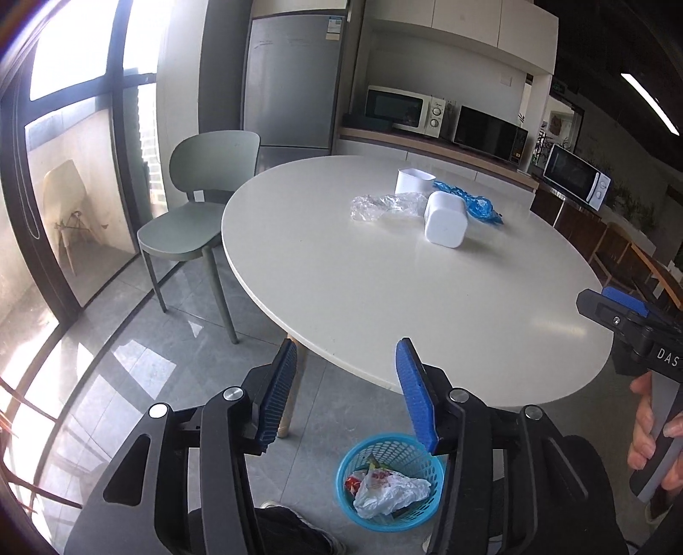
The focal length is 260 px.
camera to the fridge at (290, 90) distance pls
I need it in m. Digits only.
1.03
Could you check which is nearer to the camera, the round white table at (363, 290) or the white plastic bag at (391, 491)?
round white table
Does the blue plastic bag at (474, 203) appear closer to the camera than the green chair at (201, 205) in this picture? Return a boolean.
True
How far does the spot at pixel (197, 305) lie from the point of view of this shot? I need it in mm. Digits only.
1125
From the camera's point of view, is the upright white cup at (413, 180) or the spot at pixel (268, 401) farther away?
upright white cup at (413, 180)
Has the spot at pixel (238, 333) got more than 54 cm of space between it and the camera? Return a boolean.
True
